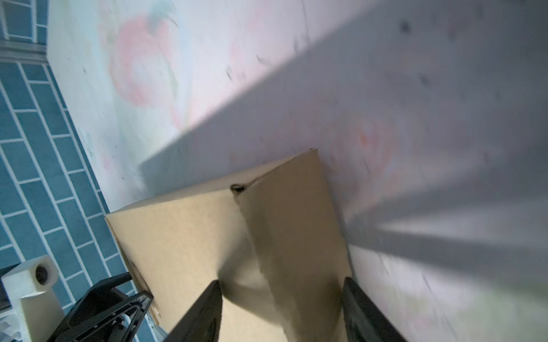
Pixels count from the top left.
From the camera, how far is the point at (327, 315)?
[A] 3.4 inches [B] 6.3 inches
A
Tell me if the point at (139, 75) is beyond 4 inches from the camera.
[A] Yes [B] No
A
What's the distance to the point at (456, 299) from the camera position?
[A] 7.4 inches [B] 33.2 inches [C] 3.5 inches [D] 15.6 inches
C
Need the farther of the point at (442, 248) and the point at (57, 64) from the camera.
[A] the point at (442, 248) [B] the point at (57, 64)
B
